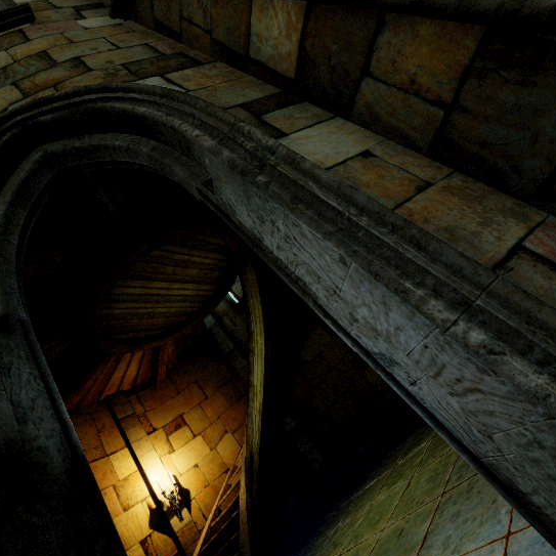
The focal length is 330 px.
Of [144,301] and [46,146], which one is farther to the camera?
[144,301]

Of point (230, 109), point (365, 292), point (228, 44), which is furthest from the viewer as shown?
point (228, 44)

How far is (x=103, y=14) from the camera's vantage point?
3615 millimetres

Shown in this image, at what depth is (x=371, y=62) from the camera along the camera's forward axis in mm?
1799

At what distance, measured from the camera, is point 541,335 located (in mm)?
1067

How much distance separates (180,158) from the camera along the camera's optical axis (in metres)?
2.13

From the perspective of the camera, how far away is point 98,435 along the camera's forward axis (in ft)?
26.8

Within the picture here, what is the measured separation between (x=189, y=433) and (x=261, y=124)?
30.8 ft

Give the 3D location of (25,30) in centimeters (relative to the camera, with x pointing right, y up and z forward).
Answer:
(-272, 267, 322)

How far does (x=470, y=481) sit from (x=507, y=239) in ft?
10.8

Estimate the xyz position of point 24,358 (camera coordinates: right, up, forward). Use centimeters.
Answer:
(-141, -45, 177)

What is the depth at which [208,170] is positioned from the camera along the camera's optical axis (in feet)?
6.61

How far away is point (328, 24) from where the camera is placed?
6.14ft

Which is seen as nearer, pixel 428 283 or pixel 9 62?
pixel 428 283

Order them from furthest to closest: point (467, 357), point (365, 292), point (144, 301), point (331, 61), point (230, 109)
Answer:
point (144, 301) → point (230, 109) → point (331, 61) → point (365, 292) → point (467, 357)

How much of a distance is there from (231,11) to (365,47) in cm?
126

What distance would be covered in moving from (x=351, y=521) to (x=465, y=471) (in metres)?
3.10

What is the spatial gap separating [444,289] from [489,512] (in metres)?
2.76

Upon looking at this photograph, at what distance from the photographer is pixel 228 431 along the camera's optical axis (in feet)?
31.7

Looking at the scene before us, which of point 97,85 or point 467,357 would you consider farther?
point 97,85

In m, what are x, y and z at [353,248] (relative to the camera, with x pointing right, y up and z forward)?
(0.29, 0.12, 1.30)

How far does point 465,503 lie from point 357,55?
3940 mm

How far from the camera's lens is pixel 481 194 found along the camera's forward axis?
1.63 m
